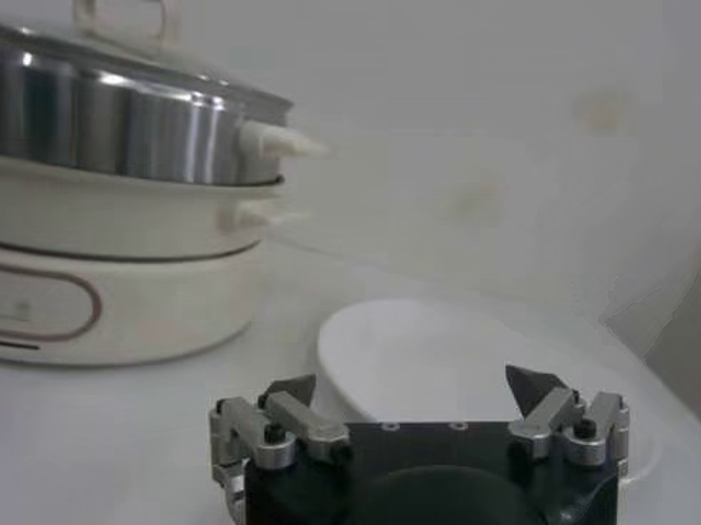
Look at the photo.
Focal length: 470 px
pixel [64, 72] z-depth: 0.291 m
pixel [437, 478] depth from viewpoint: 0.132 m
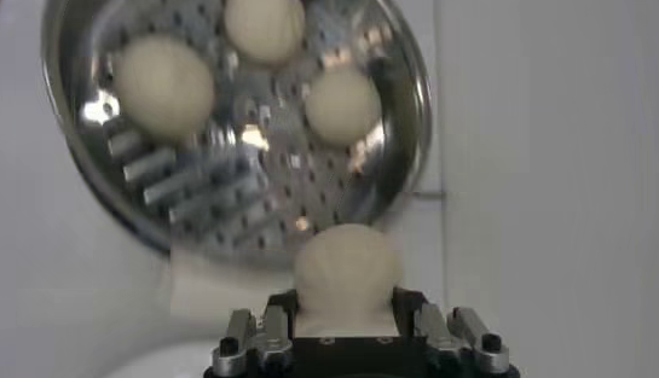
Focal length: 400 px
pixel [583, 216] z-depth: 0.456 m
pixel [618, 77] depth from viewpoint: 0.446 m
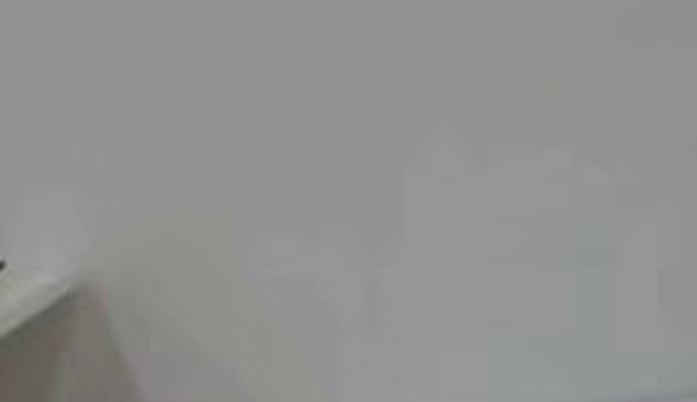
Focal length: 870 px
pixel [682, 167] z-depth: 0.751 m
pixel [447, 91] depth from viewpoint: 0.754 m
